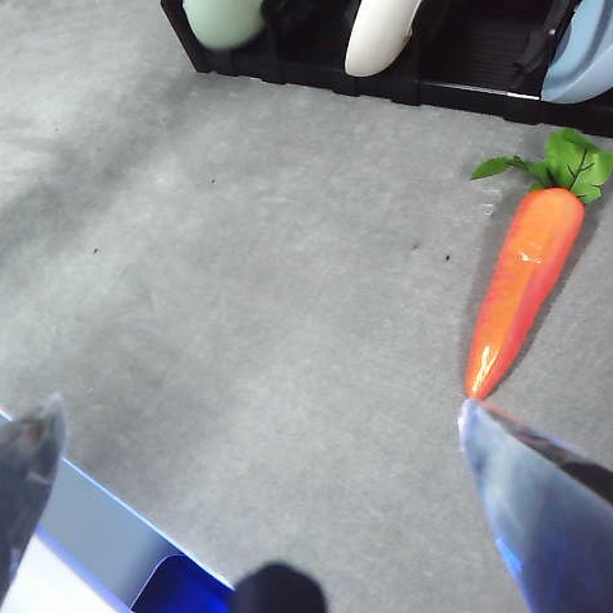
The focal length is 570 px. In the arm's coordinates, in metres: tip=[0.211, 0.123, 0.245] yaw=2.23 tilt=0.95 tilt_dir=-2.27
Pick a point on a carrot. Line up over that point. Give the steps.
Carrot: at (520, 287)
Going straight down, the gripper lands at: (379, 560)
Gap right in the image ≈ 0.100 m
Gap up in the image ≈ 0.140 m
Image right, in the arm's axes = (cos(yaw), sin(yaw)) = (cos(2.23), sin(2.23)) = (-0.612, 0.790)
Image up, in the arm's axes = (-sin(yaw), cos(yaw)) = (-0.790, -0.612)
Move = gap right × image right + gap up × image up = 0.100 × (-0.612, 0.790) + 0.140 × (-0.790, -0.612) = (-0.172, -0.007) m
Goal = tip + move = (0.211, 0.123) + (-0.172, -0.007) = (0.039, 0.116) m
Length of the move = √((-0.172)² + (-0.007)²) = 0.172 m
Lined up to begin with (within 0.02 m)? 0.172 ≥ 0.02, so no
